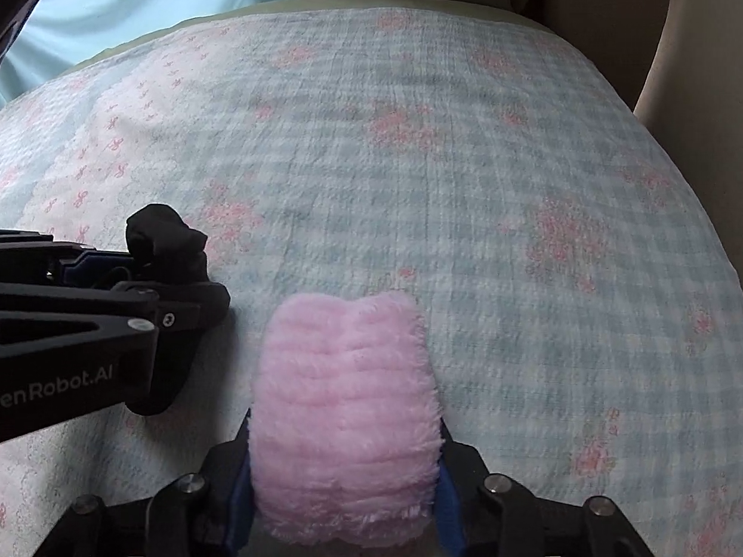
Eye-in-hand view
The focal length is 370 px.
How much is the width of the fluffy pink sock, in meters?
0.051 meters
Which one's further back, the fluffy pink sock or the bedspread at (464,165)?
the bedspread
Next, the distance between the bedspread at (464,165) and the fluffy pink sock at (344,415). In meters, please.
0.150 meters
